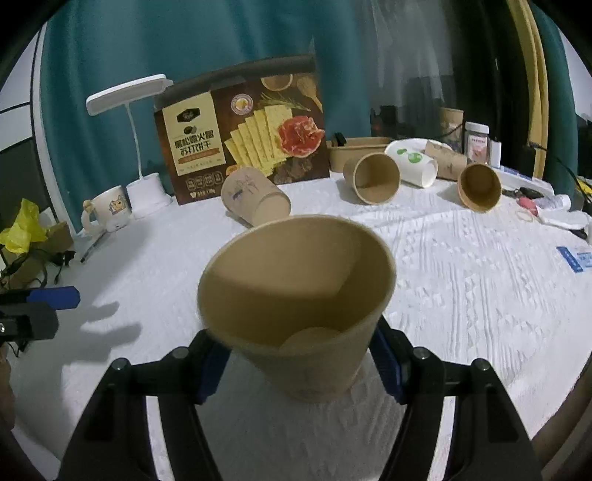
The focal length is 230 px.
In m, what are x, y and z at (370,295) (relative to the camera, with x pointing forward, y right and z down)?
(0.097, 0.032, 0.021)

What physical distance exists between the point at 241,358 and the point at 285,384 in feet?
0.213

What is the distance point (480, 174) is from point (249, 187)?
1.078ft

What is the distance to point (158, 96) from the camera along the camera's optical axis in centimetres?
31.0

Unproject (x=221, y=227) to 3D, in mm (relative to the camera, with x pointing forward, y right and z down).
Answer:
(316, -114, -30)

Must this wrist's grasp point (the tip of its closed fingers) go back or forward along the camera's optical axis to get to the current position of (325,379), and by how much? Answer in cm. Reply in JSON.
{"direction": "back", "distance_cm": 5.1}

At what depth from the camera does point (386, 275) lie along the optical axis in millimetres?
80

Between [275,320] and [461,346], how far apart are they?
5.04 inches

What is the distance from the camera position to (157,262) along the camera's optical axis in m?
0.259

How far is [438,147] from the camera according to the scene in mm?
336

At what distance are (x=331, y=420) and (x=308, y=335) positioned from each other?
0.193 ft

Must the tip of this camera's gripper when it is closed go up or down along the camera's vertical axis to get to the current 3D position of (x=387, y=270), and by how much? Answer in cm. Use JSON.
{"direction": "up", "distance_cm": 2.8}

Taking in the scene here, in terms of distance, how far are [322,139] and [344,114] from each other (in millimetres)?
138

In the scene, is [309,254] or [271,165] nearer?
[309,254]

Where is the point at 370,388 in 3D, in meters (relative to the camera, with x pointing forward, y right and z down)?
(0.110, 0.042, 0.083)

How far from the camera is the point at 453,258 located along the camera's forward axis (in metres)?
0.188

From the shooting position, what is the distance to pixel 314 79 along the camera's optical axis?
1.088ft

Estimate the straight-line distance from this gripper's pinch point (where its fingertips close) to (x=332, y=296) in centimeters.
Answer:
2.0

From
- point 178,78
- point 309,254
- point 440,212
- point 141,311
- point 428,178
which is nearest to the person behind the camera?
point 309,254

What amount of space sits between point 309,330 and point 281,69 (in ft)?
1.367

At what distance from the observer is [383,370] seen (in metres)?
0.078

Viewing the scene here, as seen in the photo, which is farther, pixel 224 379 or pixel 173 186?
pixel 173 186

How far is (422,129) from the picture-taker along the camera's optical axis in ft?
2.936

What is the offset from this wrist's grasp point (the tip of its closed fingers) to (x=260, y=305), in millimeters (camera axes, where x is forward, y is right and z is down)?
(-12, -22, -6)

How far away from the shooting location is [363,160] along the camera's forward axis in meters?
0.299

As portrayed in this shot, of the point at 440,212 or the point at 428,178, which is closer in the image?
the point at 440,212

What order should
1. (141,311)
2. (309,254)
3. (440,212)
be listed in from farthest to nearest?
(440,212)
(141,311)
(309,254)
